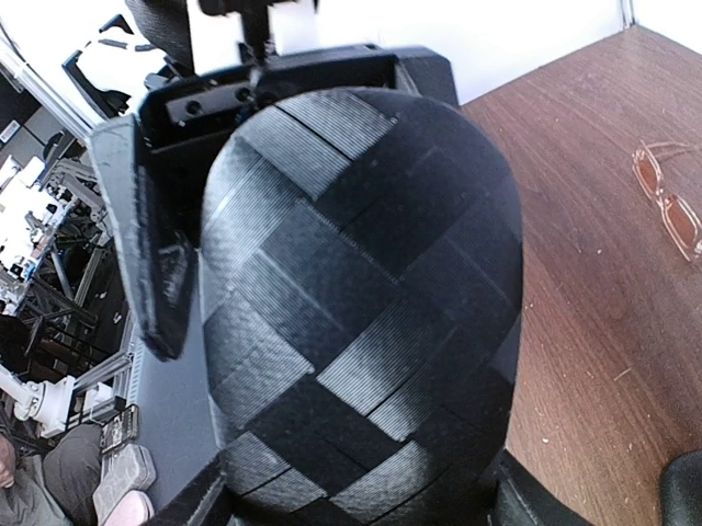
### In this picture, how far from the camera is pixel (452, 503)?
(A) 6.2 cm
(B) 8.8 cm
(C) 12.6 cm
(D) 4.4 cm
(A)

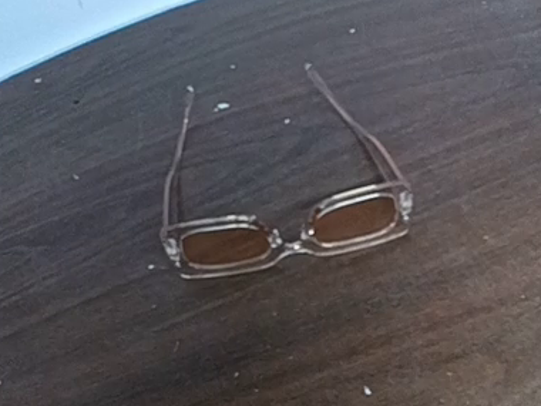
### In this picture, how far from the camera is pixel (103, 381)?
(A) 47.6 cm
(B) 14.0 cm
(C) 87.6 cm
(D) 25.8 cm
(D)

